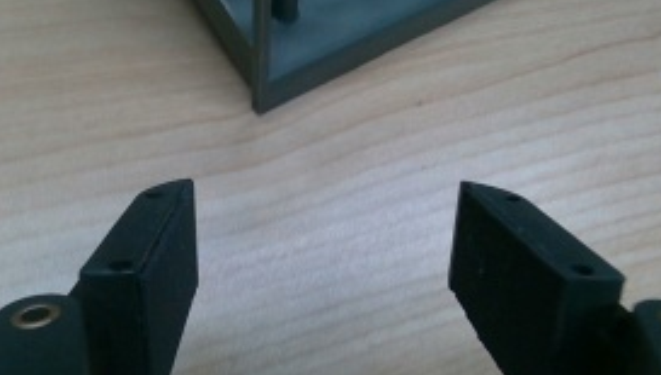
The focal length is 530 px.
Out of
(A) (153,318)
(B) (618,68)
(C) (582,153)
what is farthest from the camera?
(B) (618,68)

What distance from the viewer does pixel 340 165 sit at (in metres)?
0.153

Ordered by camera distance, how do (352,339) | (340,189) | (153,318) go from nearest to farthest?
(153,318), (352,339), (340,189)

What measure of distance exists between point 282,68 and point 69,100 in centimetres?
6.4

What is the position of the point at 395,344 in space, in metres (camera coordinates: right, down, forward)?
(0.015, 0.038, 0.129)

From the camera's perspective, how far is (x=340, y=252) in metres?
0.139

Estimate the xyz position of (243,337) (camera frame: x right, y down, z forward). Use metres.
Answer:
(-0.021, 0.036, 0.123)

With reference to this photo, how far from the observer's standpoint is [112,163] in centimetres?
14.0

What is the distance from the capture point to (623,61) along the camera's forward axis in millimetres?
197

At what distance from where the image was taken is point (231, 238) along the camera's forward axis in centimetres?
13.5

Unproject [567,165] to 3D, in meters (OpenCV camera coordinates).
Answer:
(0.071, -0.007, 0.167)

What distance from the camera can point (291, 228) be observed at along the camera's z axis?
14.0cm

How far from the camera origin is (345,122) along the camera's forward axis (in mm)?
162

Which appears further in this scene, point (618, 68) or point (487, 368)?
point (618, 68)

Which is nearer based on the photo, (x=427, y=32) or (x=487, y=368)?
(x=487, y=368)

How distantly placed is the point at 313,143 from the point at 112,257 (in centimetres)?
9.2

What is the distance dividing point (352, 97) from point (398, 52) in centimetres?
2.8

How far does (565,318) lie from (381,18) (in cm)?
12.1

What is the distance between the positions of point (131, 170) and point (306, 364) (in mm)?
69

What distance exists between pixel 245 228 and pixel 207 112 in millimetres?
40

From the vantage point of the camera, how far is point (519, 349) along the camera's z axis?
8.1 centimetres

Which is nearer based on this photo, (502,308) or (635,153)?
(502,308)

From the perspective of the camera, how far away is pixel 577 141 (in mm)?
173
